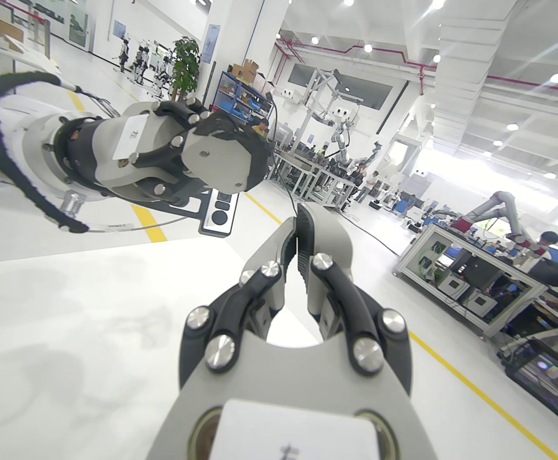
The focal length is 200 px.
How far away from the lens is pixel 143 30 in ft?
17.415

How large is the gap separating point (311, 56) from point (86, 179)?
26.760ft

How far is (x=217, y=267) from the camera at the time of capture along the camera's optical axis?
1.702 ft

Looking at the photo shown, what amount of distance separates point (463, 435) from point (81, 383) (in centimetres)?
197.9

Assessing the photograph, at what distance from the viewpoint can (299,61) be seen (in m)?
6.501

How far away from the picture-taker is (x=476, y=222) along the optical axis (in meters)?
2.743

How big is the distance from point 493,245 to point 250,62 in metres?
5.641

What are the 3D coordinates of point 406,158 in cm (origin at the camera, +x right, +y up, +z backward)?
(361.5, 184.3, -630.7)

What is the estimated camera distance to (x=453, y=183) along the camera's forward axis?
5934mm

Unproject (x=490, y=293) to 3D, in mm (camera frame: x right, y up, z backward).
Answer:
(2549, -1028, -2538)

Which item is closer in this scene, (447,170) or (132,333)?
(132,333)

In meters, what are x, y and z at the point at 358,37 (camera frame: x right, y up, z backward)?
(1.686, 4.799, -5.243)

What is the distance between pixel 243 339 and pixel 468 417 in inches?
86.18

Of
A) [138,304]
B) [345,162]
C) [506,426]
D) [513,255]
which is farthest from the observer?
[345,162]

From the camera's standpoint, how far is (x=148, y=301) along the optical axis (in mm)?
357

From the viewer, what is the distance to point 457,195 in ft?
18.834

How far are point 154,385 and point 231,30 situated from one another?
582.7 cm

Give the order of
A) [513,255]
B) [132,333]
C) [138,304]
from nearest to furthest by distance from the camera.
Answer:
[132,333]
[138,304]
[513,255]

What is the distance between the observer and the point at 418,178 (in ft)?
20.785

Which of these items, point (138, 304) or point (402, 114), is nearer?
point (138, 304)

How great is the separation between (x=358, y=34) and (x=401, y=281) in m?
6.271

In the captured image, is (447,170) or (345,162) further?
(447,170)

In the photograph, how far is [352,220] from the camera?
463.9 cm
